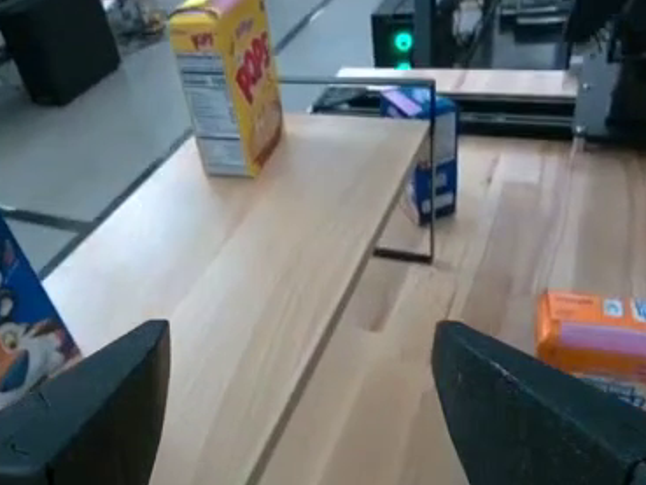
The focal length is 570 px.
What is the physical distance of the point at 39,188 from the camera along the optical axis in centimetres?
248.0

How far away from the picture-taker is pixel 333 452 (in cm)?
40.6

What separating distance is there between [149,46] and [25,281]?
3940 millimetres

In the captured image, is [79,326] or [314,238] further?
[314,238]

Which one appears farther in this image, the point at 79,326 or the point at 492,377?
the point at 79,326

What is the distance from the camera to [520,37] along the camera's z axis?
2.58m

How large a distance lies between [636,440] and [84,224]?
7.747 feet

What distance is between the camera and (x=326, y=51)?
128.39 inches

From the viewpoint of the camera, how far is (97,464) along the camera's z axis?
0.07 metres

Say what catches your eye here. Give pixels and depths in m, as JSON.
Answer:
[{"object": "yellow box", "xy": [226, 74], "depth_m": 0.369}]

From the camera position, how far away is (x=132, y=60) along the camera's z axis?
3.61 metres

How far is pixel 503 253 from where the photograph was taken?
0.55 meters

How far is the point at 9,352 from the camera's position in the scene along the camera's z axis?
0.763 feet

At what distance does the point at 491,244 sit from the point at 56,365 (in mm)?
418

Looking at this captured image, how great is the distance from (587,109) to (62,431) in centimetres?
72.0

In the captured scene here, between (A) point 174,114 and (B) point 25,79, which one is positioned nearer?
(A) point 174,114

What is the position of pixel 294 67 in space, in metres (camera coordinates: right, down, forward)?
(-0.163, -0.965, 3.141)

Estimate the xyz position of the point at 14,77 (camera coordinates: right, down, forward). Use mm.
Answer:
(-2079, -1114, 3611)
